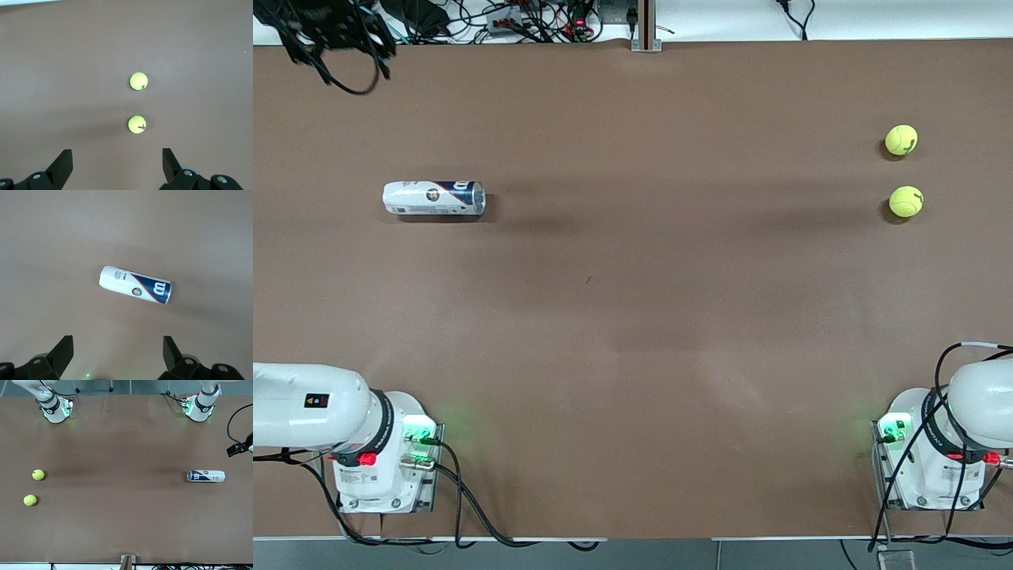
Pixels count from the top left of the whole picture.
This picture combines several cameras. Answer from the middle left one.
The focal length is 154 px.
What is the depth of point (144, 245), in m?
0.481
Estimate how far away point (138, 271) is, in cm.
50.4
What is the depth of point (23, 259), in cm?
54.0
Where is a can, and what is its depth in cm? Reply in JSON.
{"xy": [135, 285], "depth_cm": 44.3}
